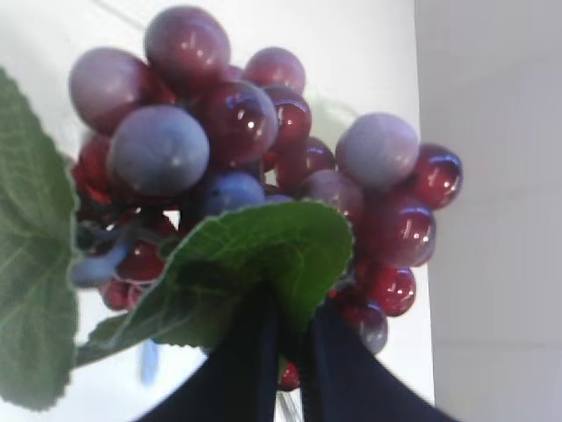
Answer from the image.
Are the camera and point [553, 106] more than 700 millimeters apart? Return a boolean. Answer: True
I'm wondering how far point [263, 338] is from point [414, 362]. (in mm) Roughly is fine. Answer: 705
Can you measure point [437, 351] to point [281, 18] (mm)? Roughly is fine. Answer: 1071
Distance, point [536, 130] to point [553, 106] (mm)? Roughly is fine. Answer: 69
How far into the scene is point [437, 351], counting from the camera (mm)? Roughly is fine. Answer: 1289
